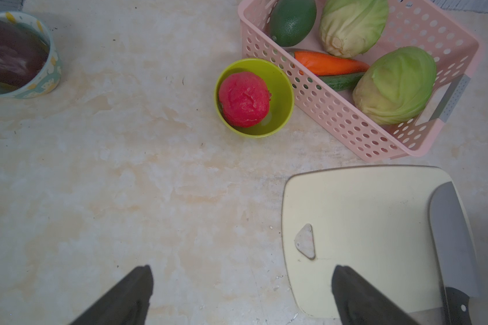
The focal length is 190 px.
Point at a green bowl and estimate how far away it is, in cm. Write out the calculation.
Location: (279, 85)
Edge pixels: (214, 97), (293, 97)
Apparent size = 293 - 214 = 79 px
True size: about 11.0 cm
Distance = focal length * true size / apparent size = 190 * 11.0 / 79 = 26.5 cm
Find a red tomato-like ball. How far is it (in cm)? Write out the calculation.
Location: (244, 95)
Edge pixels: (221, 105), (269, 92)
Apparent size = sqrt((269 - 221)^2 + (105 - 92)^2) = 50 px
True size: about 6.5 cm
Distance = focal length * true size / apparent size = 190 * 6.5 / 50 = 24.7 cm
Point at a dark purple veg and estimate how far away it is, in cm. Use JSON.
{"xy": [7, 53], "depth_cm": 24.3}
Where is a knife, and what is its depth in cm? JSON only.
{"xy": [449, 226], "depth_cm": 29.4}
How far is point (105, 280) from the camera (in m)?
0.256
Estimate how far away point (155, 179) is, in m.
0.285
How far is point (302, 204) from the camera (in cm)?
29.0
